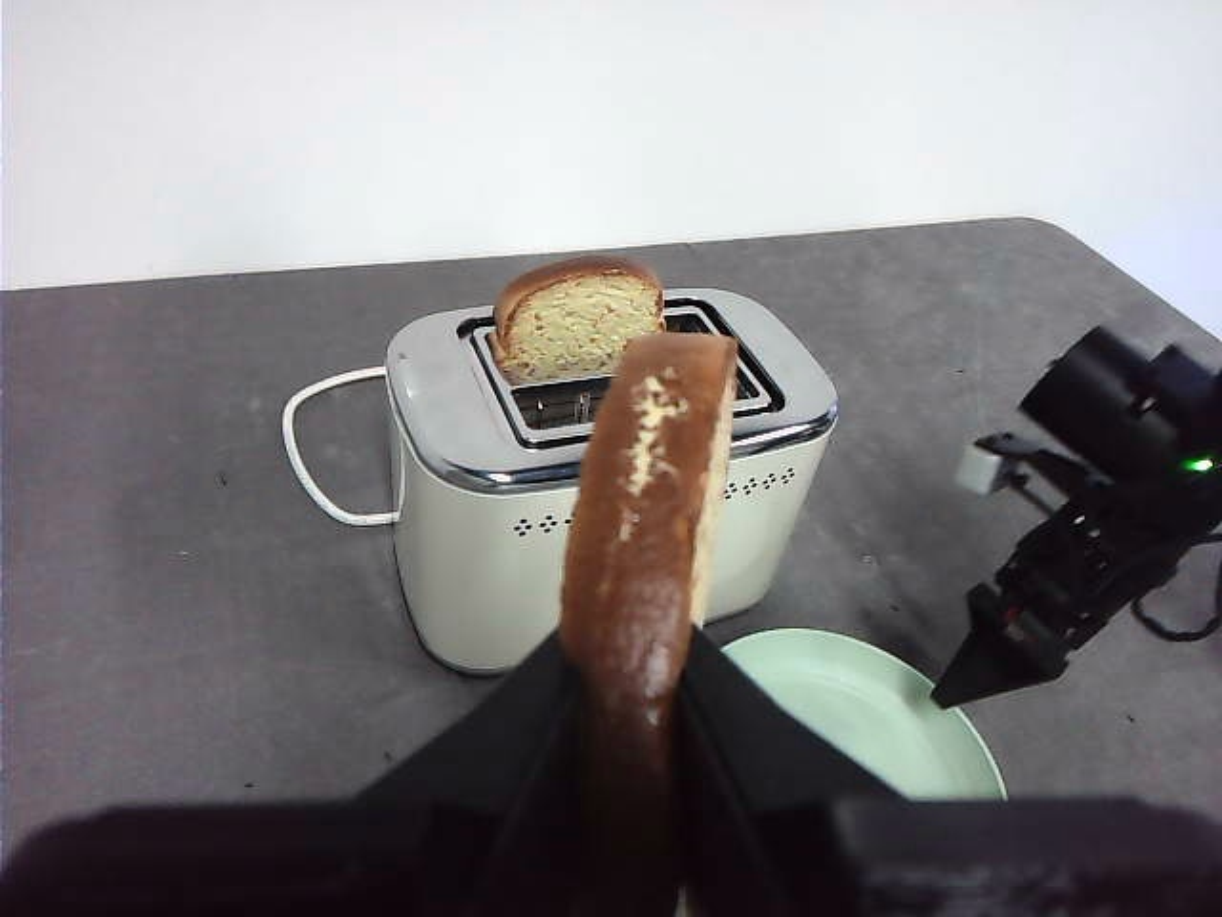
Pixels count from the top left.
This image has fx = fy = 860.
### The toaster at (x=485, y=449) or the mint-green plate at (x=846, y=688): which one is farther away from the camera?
The mint-green plate

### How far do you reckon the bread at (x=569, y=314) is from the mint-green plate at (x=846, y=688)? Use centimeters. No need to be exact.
29 centimeters

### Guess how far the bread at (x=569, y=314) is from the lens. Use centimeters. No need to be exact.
48 centimeters

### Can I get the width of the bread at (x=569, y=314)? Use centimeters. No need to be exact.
6 centimeters

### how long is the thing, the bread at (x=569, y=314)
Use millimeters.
95 millimeters

